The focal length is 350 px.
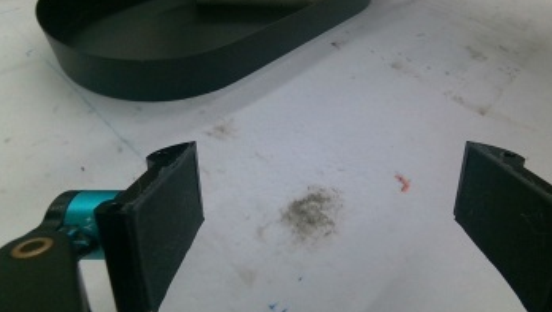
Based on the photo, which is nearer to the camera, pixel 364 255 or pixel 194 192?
pixel 194 192

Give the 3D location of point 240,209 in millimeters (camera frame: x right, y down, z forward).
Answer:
(-17, 26, 170)

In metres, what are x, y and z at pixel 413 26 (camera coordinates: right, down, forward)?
(0.122, -0.116, 0.298)

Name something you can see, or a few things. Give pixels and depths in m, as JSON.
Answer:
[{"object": "stained tabletop", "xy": [405, 87], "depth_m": 0.238}]

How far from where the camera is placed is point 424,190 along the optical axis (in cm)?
18.0

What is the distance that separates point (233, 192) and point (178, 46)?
141 millimetres

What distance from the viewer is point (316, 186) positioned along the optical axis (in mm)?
181

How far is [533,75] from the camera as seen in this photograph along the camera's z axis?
255 mm

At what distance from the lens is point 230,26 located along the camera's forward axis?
0.931ft

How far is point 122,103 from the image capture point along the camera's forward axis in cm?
21.8

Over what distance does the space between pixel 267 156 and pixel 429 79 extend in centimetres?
14.0

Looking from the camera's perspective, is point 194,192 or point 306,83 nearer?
point 194,192

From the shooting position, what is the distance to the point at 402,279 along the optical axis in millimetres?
148

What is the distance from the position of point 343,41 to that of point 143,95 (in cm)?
15.7

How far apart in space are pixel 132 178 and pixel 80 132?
4.9cm

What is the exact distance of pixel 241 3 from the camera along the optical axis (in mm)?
294

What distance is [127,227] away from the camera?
6.9cm

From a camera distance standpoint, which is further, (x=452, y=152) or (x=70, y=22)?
(x=70, y=22)
